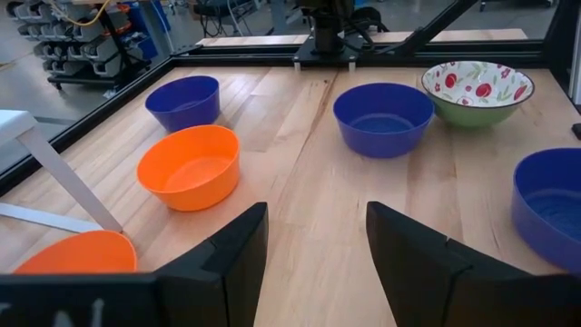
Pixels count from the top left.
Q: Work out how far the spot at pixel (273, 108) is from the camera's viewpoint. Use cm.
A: 48.8 cm
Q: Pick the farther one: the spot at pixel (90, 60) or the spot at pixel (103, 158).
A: The spot at pixel (90, 60)
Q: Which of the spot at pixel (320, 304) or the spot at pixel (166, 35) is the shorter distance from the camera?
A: The spot at pixel (320, 304)
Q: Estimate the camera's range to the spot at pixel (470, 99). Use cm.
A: 41.1 cm
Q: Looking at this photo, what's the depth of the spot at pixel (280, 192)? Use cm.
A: 34.2 cm
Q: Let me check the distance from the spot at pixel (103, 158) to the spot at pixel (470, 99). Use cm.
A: 54.5 cm
